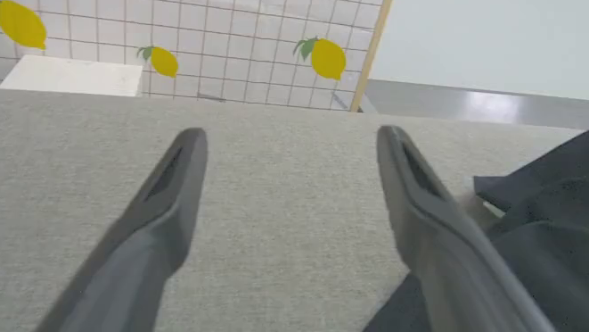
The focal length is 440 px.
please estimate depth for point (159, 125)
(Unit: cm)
33.3
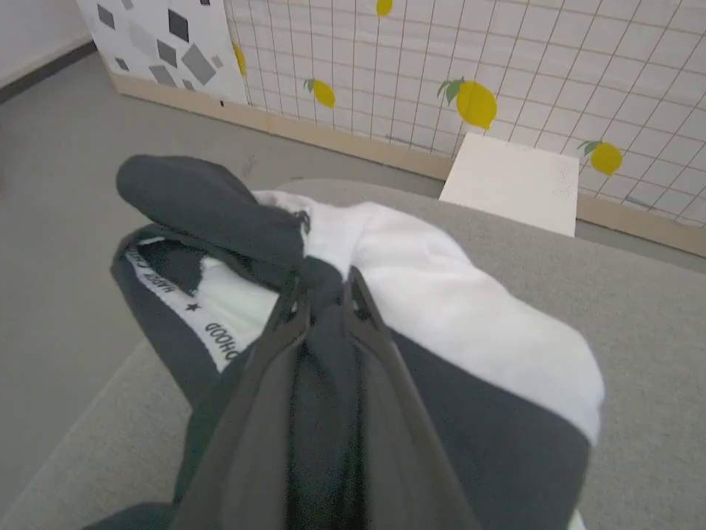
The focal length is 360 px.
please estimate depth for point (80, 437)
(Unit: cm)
21.8
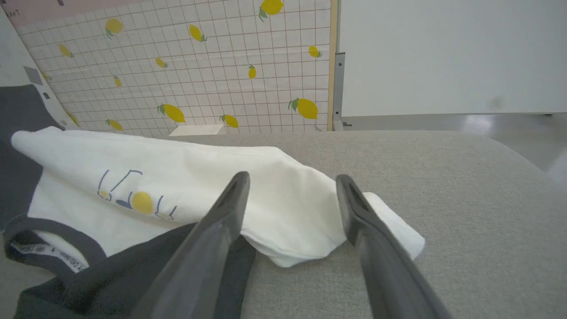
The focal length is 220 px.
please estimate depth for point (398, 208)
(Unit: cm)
23.6
